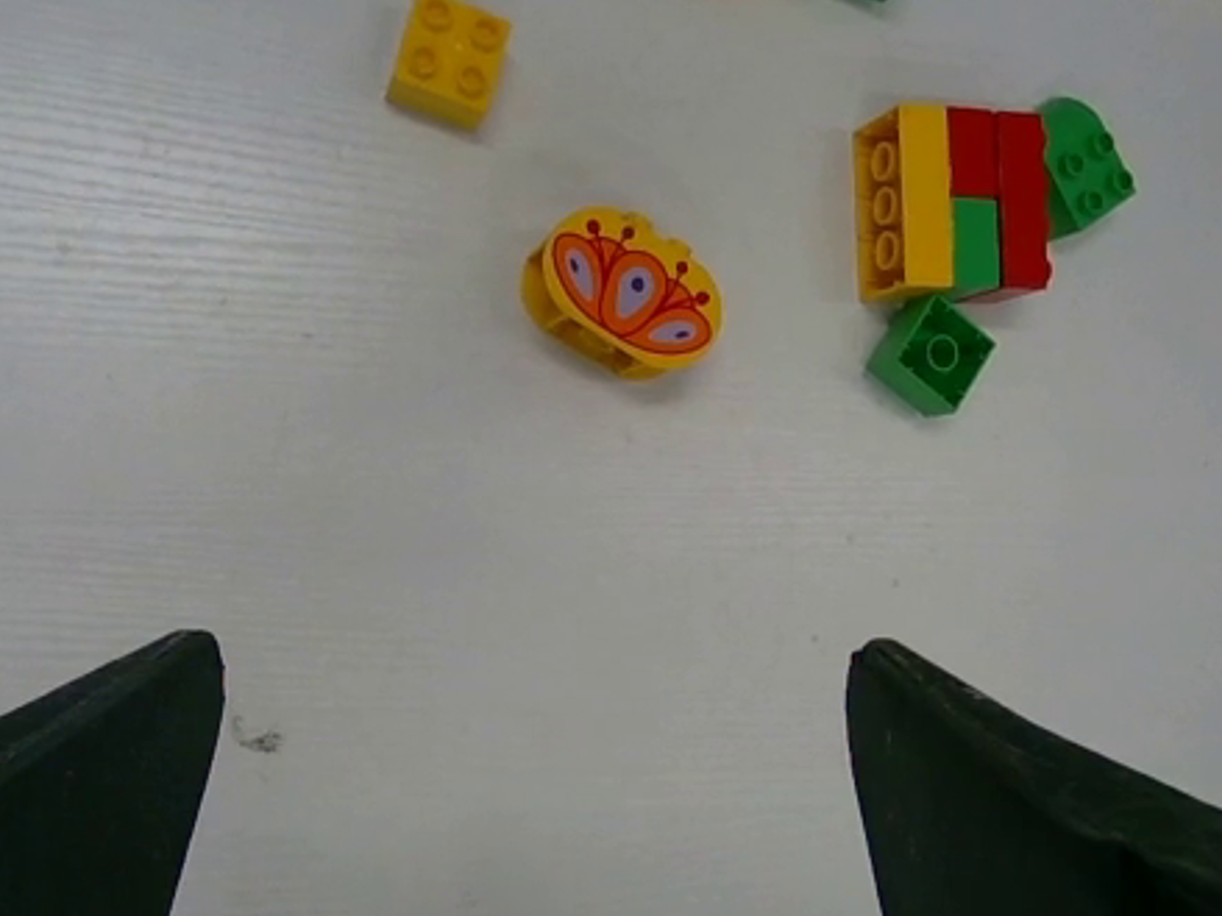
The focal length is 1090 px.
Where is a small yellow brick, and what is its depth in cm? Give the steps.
Position in the image: (449, 59)
Edge pixels: (433, 114), (469, 6)
Span in pixels = sqrt((469 - 433)**2 + (114 - 6)**2) = 114 px
Physical span ~ 3.5 cm
Distance from the camera = focal length * physical span / span in pixels = 1090 * 3.5 / 114 = 33.5 cm
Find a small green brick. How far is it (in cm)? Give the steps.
Position in the image: (975, 212)
Edge pixels: (977, 199), (977, 293)
Span in pixels = 293 - 199 = 94 px
Physical span ~ 3.3 cm
Distance from the camera = focal length * physical span / span in pixels = 1090 * 3.3 / 94 = 38.3 cm
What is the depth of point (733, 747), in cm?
38.9
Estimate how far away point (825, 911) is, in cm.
40.0
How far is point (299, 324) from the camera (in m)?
0.346
